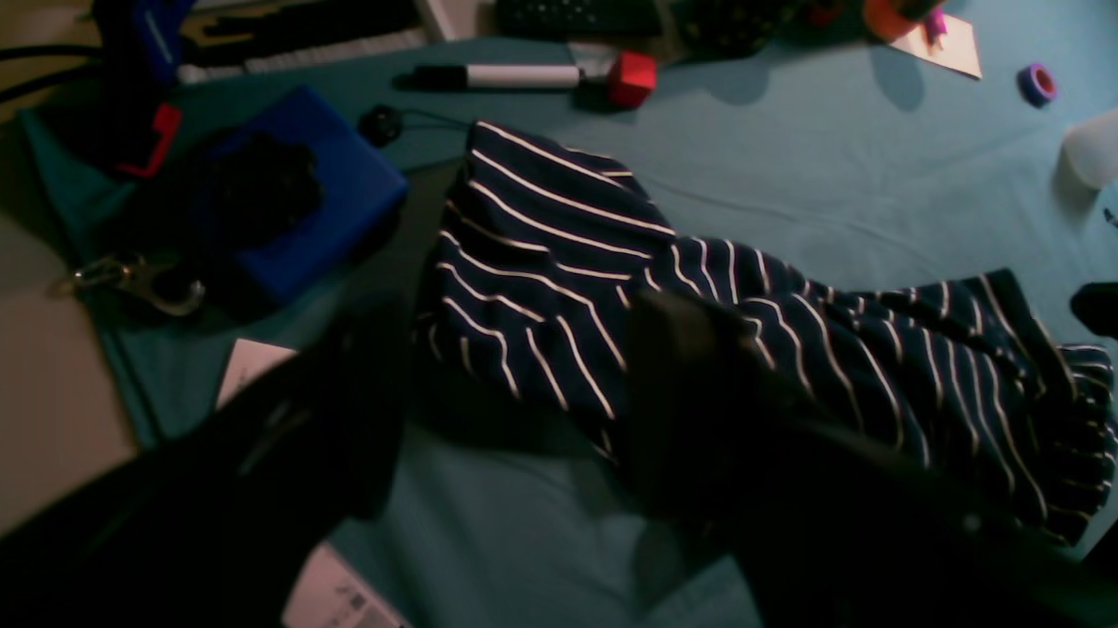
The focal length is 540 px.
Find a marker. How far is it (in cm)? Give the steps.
Pixel: (433, 76)
Opposite edges: (412, 77), (582, 77)
Size in the image = 582 - 412 = 170 px
True size ~ 13.9 cm
Distance from the camera = focal length * true size / size in the image = 540 * 13.9 / 170 = 44.2 cm
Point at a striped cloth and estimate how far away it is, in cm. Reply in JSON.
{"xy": [930, 362], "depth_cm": 42.9}
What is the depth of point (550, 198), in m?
0.394
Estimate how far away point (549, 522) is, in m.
0.388
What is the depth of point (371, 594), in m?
0.339
